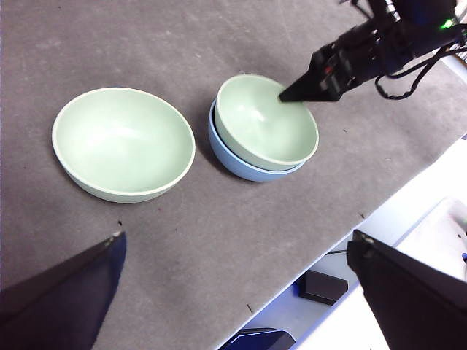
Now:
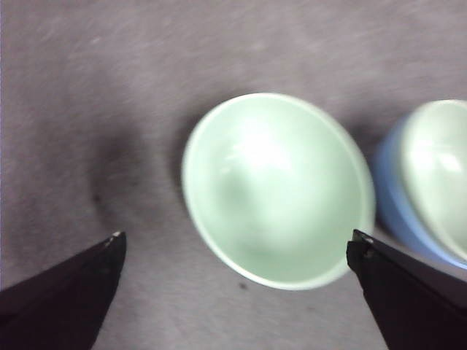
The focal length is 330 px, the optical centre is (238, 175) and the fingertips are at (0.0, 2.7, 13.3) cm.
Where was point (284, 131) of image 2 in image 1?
[131, 114]
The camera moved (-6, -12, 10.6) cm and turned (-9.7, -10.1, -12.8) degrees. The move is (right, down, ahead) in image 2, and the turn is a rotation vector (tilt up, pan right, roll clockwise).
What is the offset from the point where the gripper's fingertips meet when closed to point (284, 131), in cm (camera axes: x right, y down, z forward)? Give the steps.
Match in image 1: (131, 114)
Lens distortion: small
With the camera's turn undone = (131, 114) rotated by (9.7, 10.1, 12.8) degrees = (211, 41)
Parallax in y = 41 - 131 = -90 px
Pixels from centre = 41 - 175 = -134 px
Depth = (focal length * move down - pixels from centre * move ahead) / parallax = (330 * (-12) - (-134) * 10.6) / (-90) = (-3960 - (-1420.4)) / (-90) = -2539.6 / (-90) = 28.2 cm
Right of the camera = (x - centre x) * depth / focal length = (284 - 238) * 28.2 / 330 = 3.9 cm
Down from the camera = (y - centre y) * depth / focal length = (131 - 175) * 28.2 / 330 = -3.8 cm
Offset = (right, down, depth) - fingertips = (3.9, -3.8, 28.2) - (0.0, 2.7, 13.3) = (3.9, -6.5, 14.9) cm
Between the fingers? no
